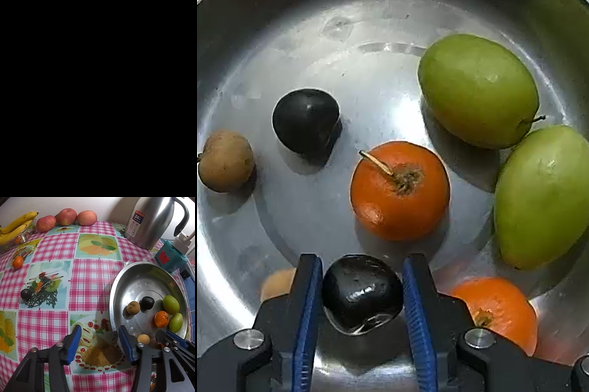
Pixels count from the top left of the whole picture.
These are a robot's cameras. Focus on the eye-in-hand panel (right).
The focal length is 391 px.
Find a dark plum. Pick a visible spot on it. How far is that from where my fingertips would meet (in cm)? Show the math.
Where the fingertips would meet: pixel (362, 273), depth ≈ 12.9 cm
Dark plum: pixel (362, 293), depth ≈ 11.5 cm
Ahead = object depth - fingertip depth = 11.5 - 12.9 = -1.4 cm
Right of the fingertips ≈ 0.0 cm
Down from the fingertips ≈ 0.3 cm
Total distance = √(ahead² + right² + down²) = √((-1.4)² + 0.0² + 0.3²) = 1.4 cm
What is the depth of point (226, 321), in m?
0.153
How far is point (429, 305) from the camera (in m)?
0.093
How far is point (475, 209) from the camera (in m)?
0.155
